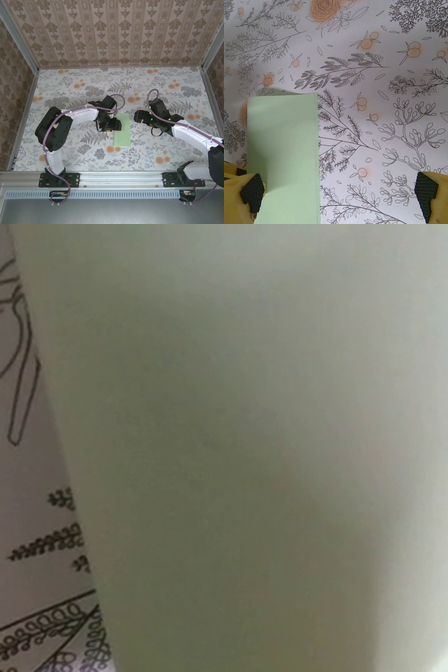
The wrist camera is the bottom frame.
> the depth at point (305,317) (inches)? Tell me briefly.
The distance between the lens and point (305,317) is 3.2 in.
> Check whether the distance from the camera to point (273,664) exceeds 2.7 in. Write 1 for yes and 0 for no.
1
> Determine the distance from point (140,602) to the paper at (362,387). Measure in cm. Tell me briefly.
A string stretched from point (140,602) to the paper at (362,387) would measure 3.9 cm.
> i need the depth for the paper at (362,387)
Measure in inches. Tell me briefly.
The camera is separated from the paper at (362,387) by 3.5 in.
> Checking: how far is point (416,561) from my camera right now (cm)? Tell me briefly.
Point (416,561) is at a depth of 10.2 cm.
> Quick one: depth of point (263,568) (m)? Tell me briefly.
The estimated depth of point (263,568) from the camera is 0.090 m.
